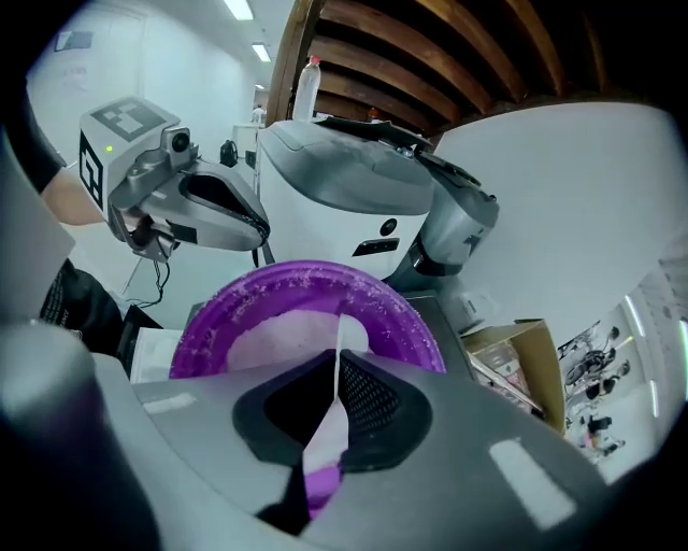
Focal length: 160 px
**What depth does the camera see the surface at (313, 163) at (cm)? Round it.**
about 26 cm

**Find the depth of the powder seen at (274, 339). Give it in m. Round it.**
about 0.14 m

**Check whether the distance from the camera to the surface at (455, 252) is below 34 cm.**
nope

